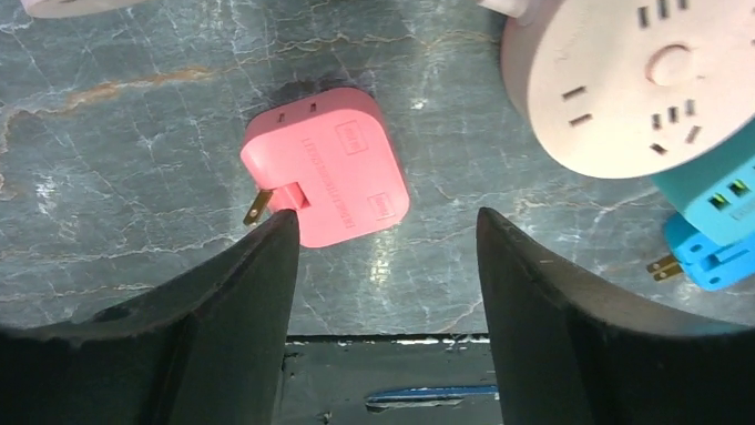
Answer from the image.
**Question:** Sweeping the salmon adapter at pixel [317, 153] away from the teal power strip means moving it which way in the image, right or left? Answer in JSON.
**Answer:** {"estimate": "left"}

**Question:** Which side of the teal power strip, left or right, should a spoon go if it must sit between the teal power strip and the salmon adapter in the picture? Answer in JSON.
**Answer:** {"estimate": "left"}

